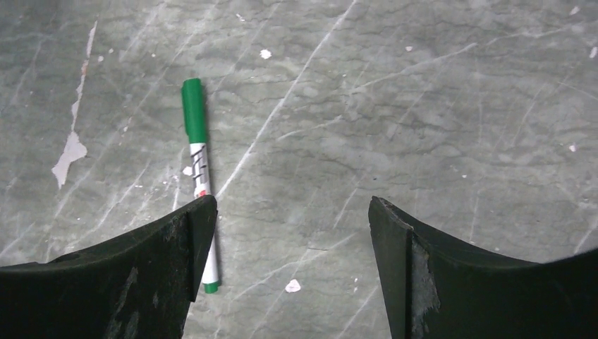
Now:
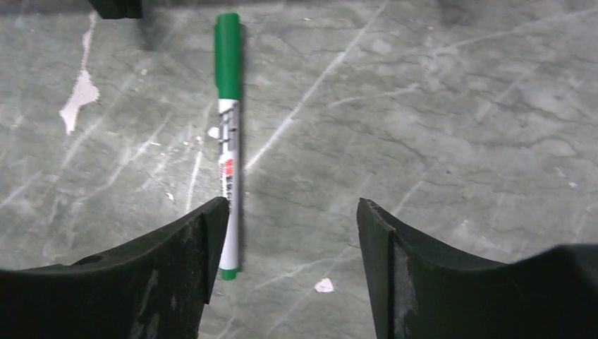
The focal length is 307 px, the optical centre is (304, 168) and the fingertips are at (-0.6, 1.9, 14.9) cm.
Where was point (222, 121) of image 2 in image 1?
[194, 161]
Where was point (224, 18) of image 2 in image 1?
[188, 82]
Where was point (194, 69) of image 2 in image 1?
[167, 123]
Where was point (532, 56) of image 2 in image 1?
[417, 88]
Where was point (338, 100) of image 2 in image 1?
[284, 134]
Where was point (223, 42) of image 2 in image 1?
[189, 100]
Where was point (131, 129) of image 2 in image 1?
[117, 177]
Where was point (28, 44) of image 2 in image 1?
[22, 117]
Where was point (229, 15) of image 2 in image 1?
[192, 79]
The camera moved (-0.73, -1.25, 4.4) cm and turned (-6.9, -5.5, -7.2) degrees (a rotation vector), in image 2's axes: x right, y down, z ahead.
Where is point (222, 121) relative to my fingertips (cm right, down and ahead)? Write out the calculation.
In image 1: (194, 161)
Lens distortion: small
Corrected for the turn = (194, 161) rotated by (6.9, 5.5, 7.2) degrees = (229, 113)
Disparity in y = 113 − 121 = -8 px, too small to triangulate
Depth ≈ 15.8 cm
Right of the camera = (x − centre x) × depth / focal length = (222 − 304) × 15.8 / 307 = -4.2 cm
Down from the camera = (y − centre y) × depth / focal length = (121 − 168) × 15.8 / 307 = -2.4 cm
From the fingertips = (right, down, depth) − fingertips = (-4.2, -2.4, 15.8) − (-0.6, 1.9, 14.9) = (-3.6, -4.3, 0.9) cm
Would the fingertips close on that exact spot? no
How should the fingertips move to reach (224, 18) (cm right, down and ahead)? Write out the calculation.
In image 1: (188, 82)
Lens distortion: small, but the parallax is too slight for a reliable depth
Depth ≈ 15.0 cm
Right of the camera = (x − centre x) × depth / focal length = (224 − 304) × 15.0 / 307 = -3.9 cm
Down from the camera = (y − centre y) × depth / focal length = (18 − 168) × 15.0 / 307 = -7.3 cm
From the fingertips = (right, down, depth) − fingertips = (-3.9, -7.3, 15.0) − (-0.6, 1.9, 14.9) = (-3.3, -9.2, 0.1) cm
Would the fingertips close on that exact spot? no
